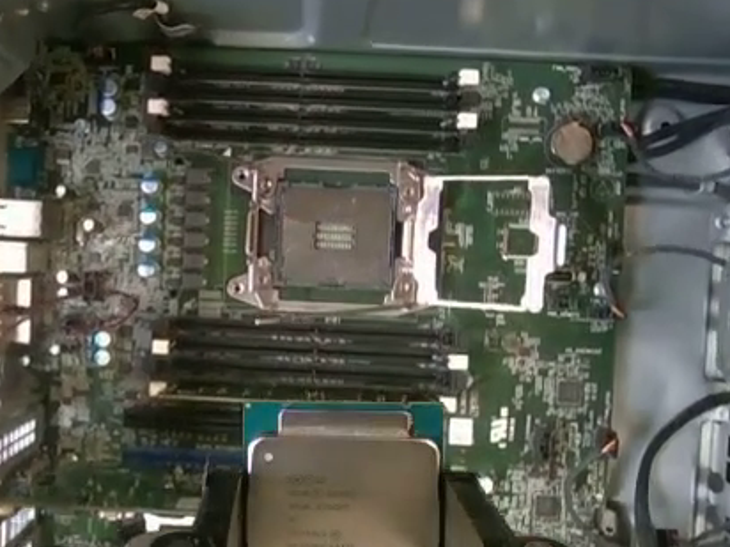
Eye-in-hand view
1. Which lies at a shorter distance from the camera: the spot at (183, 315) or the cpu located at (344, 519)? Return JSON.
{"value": "cpu located at (344, 519)"}
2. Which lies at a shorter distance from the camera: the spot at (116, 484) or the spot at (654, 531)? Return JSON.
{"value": "spot at (116, 484)"}
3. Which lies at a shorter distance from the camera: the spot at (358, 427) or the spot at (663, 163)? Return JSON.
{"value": "spot at (358, 427)"}
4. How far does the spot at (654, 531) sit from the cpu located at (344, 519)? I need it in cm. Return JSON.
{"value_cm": 27.3}
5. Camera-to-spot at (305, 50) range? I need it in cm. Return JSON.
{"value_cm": 35.2}
